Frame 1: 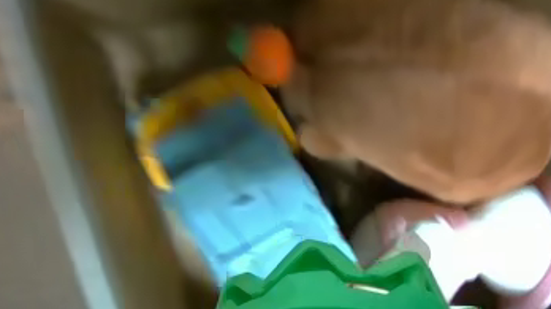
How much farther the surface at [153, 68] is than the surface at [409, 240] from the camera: 51 millimeters.
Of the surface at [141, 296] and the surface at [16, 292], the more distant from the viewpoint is the surface at [16, 292].
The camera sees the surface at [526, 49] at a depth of 170 millimeters.
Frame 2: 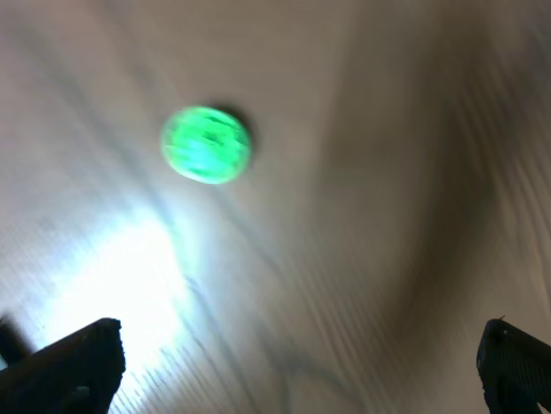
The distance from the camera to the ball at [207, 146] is 263 millimeters.
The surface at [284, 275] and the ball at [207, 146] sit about 118 millimeters from each other.
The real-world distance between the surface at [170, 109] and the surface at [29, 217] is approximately 135 millimeters.
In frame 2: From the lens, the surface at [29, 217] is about 292 millimeters away.
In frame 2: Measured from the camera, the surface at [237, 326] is 307 millimeters away.
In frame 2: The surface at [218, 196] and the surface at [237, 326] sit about 106 millimeters from each other.
